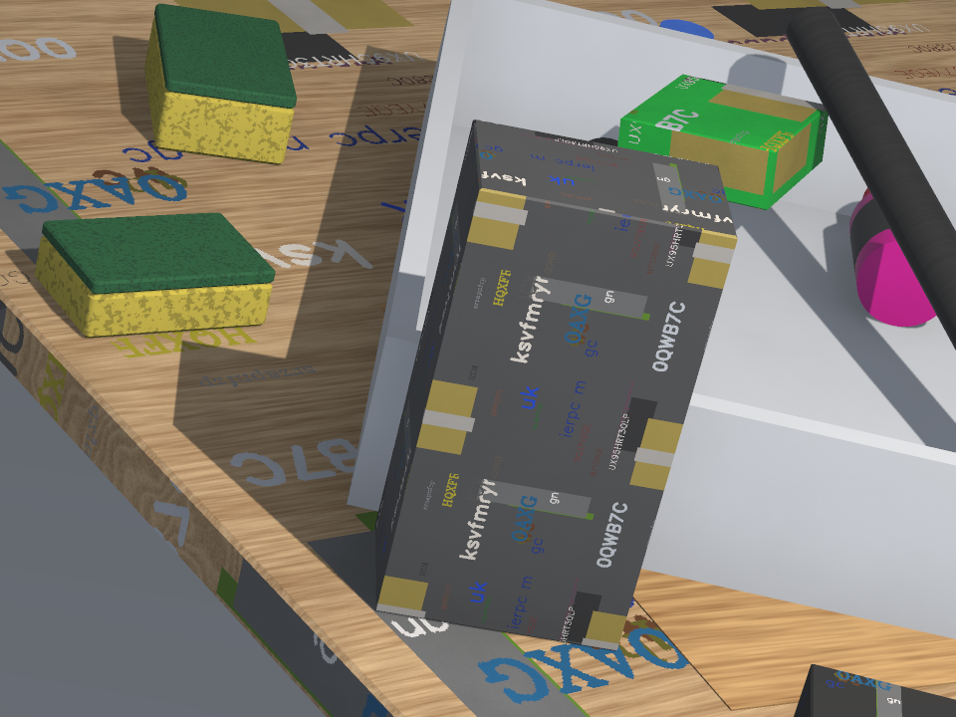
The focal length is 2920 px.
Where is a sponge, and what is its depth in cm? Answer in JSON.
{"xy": [219, 85], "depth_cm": 136.9}
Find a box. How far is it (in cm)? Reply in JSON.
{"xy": [550, 384], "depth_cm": 102.6}
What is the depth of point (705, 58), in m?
1.45
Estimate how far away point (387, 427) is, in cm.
111.4
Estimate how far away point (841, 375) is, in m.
1.32
